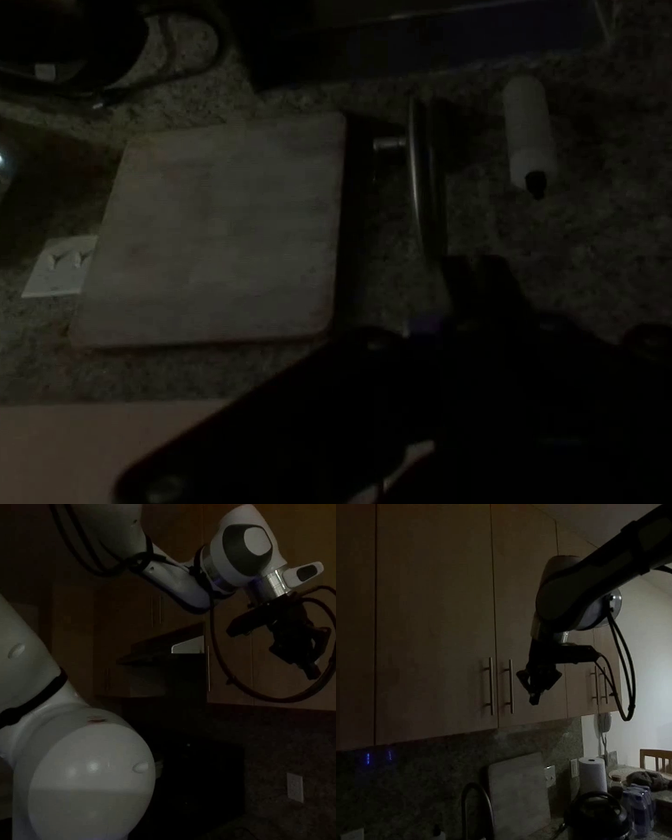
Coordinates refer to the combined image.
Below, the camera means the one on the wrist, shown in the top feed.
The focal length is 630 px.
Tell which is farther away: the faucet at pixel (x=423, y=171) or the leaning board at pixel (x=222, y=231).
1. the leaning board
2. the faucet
1. the leaning board
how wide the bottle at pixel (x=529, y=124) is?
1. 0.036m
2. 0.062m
2. 0.062m
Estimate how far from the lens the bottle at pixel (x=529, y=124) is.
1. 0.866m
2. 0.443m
1. 0.866m
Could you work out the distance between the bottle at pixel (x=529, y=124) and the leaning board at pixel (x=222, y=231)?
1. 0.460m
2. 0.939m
1. 0.460m
